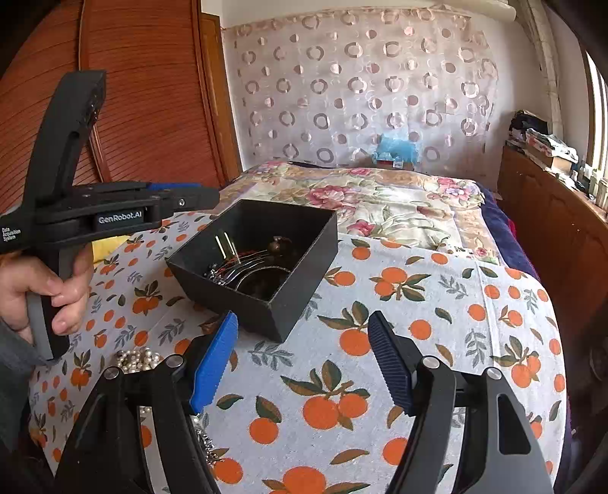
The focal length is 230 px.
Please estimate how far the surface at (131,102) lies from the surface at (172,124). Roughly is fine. 274 mm
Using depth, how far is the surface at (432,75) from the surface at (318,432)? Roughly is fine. 2089 mm
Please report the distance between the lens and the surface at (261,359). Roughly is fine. 176 mm
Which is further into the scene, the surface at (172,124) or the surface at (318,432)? the surface at (172,124)
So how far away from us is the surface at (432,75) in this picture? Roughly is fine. 1182 mm
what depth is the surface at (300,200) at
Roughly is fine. 1061 mm
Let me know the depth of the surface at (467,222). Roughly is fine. 791 mm
